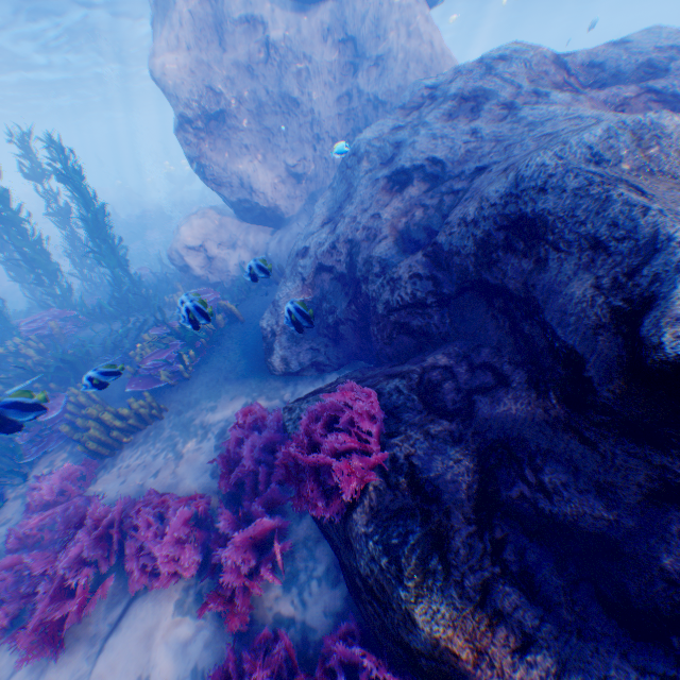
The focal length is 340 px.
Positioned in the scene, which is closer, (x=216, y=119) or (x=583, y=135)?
(x=583, y=135)

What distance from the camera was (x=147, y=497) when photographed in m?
4.97

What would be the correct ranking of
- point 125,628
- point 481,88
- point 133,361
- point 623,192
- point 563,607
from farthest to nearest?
point 133,361
point 481,88
point 125,628
point 623,192
point 563,607

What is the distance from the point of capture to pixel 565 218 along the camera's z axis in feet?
10.8

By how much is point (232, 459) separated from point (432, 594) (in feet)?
10.9

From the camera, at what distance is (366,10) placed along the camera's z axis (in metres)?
10.0

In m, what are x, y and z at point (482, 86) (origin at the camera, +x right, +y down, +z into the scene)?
(2.70, -4.79, 6.42)

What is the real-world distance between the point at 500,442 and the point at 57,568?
5658 mm

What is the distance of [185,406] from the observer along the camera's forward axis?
6.89 meters

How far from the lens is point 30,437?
275 inches

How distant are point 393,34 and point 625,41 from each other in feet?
19.5

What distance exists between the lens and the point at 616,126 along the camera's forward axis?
3.38m

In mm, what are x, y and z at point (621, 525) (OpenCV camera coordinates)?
(2380, 1570, 2879)

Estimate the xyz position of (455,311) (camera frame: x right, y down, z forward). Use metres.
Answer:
(1.59, -0.39, 4.69)

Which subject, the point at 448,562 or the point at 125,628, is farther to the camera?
the point at 125,628

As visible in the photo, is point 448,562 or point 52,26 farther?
point 52,26

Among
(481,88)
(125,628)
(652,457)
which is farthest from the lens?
(481,88)

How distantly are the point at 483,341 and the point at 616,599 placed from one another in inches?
106

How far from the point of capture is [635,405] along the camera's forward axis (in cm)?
248

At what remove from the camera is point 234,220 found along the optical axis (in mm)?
11391

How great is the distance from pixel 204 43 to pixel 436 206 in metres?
9.62

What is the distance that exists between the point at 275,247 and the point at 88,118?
191 ft

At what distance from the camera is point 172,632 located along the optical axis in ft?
12.7
